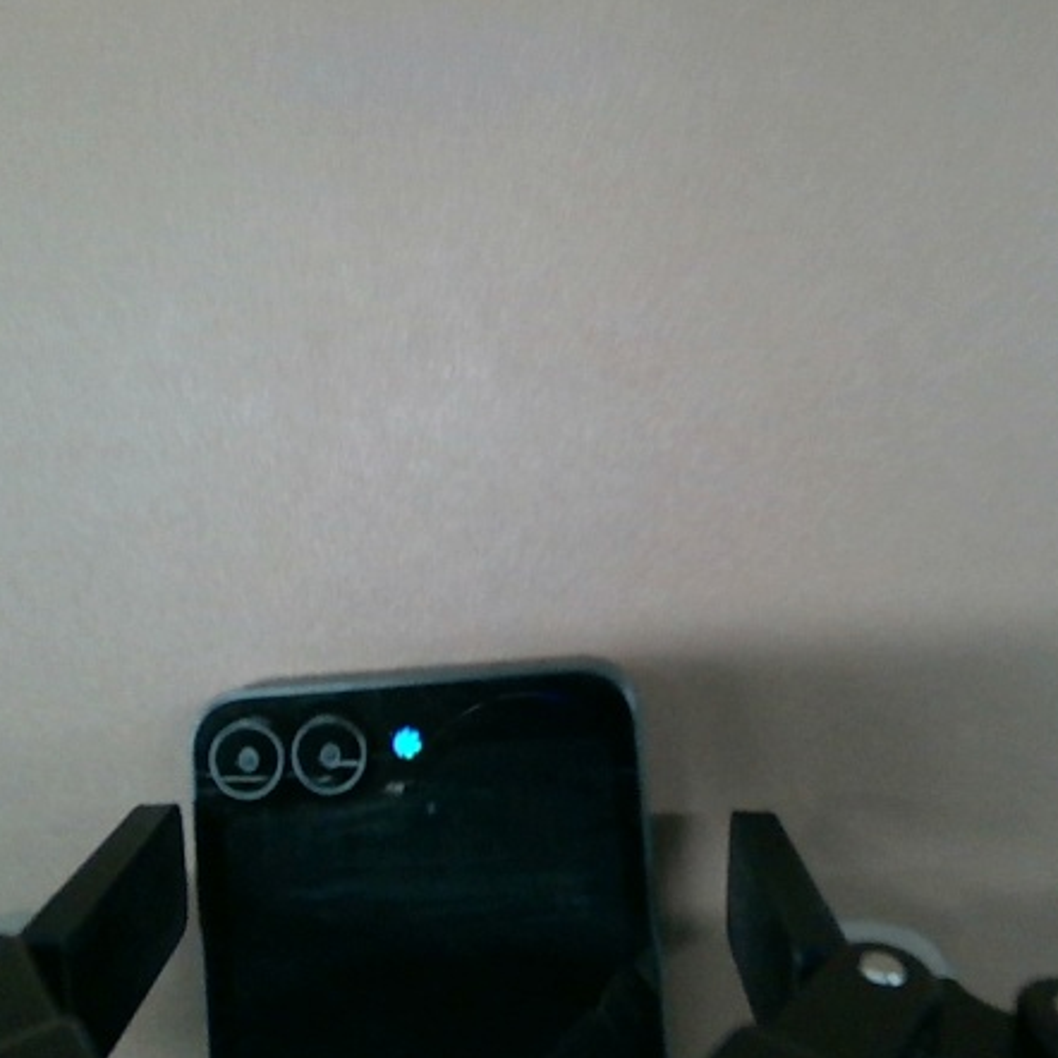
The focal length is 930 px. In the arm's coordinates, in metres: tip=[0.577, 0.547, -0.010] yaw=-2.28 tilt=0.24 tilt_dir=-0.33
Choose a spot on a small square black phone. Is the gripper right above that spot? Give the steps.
Small square black phone: at (427, 879)
Spot straight below the gripper: (464, 833)
Gap right in the image ≈ -0.001 m
Gap up in the image ≈ -0.001 m
Image right, in the arm's axes = (cos(yaw), sin(yaw)) = (cos(-2.28), sin(-2.28)) = (-0.651, -0.759)
Image up, in the arm's axes = (-sin(yaw), cos(yaw)) = (0.759, -0.651)
Move = gap right · image right + gap up · image up = -0.001 · (-0.651, -0.759) + (-0.001) · (0.759, -0.651) = (0.000, 0.001) m
Target = tip + move = (0.577, 0.547) + (0.000, 0.001) = (0.577, 0.548) m
Length of the move = √(0.000² + 0.001²) = 0.001 m
Lined up (within 0.02 m)? 0.001 < 0.02, so yes
